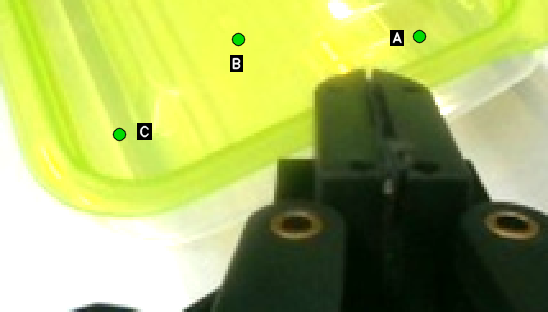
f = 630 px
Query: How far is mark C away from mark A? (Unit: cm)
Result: I'd say 8.8 centimeters.
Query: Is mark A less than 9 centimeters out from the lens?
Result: No.
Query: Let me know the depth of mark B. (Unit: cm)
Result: Approximately 18.6 centimeters.
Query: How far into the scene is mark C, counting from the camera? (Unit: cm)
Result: I'd estimate 17.3 centimeters.
